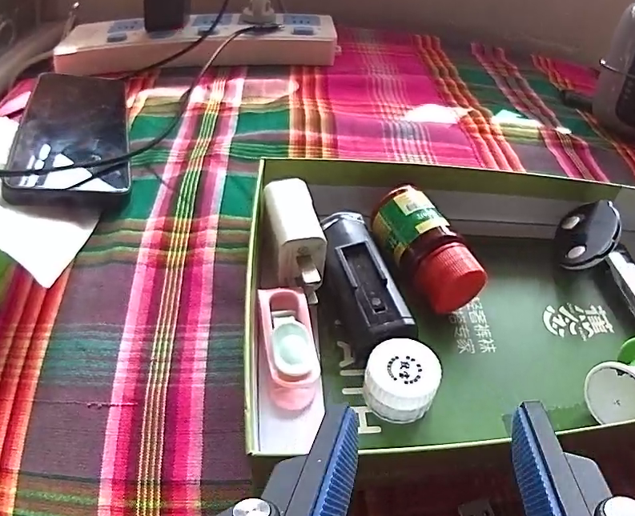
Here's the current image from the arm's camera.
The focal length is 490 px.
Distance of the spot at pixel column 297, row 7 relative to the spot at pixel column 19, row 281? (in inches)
17.1
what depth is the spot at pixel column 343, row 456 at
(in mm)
100
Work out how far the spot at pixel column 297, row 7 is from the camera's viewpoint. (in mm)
515
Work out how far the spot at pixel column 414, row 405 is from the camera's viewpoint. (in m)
0.165
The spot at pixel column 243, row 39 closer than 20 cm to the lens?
no
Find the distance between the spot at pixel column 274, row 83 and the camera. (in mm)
364
